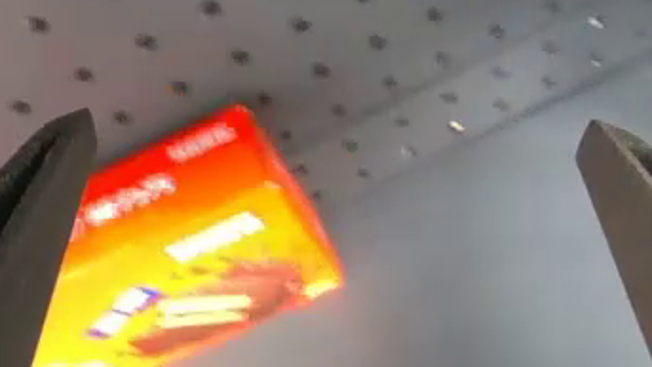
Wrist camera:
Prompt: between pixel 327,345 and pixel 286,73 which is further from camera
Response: pixel 327,345

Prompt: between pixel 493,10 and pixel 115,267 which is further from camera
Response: pixel 493,10

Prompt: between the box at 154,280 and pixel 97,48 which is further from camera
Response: the box at 154,280

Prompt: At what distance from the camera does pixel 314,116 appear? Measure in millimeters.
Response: 255 mm

